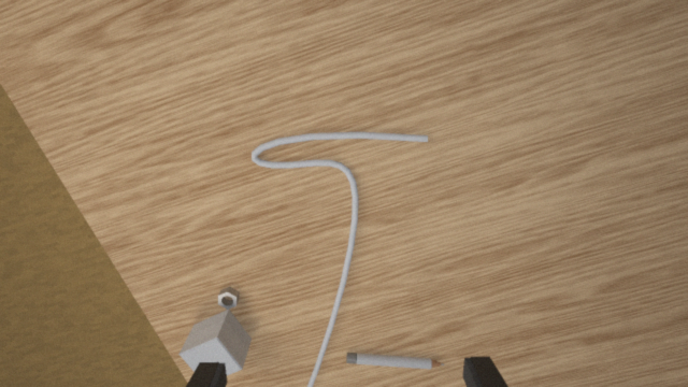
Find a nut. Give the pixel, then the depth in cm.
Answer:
(228,302), 43.2 cm

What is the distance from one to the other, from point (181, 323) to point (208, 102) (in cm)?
24.7

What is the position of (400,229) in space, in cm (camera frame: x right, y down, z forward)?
(5.6, 3.6, 40.5)

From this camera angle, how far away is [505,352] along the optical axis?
0.462 m

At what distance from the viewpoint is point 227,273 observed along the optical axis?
424mm

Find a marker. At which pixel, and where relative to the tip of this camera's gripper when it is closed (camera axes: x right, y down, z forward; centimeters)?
(391, 360), offset (5.3, 11.8, 29.4)

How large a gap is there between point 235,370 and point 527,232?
32.5 cm

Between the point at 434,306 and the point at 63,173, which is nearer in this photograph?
the point at 63,173

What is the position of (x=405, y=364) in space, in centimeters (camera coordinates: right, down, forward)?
(6.9, 19.2, 45.4)

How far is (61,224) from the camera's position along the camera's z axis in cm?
130.6

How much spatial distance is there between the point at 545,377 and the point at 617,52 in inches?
14.21

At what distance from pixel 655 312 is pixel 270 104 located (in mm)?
461

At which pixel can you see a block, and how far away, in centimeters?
(217, 343), 40.0 centimeters

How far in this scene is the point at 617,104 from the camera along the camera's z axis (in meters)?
0.359

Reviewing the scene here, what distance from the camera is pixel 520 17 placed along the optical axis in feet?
1.092

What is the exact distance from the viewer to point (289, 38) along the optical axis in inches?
13.35

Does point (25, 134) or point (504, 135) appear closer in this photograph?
point (504, 135)

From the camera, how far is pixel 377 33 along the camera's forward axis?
0.338 meters

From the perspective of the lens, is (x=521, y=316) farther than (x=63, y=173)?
Yes

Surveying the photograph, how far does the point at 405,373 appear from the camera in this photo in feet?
1.556
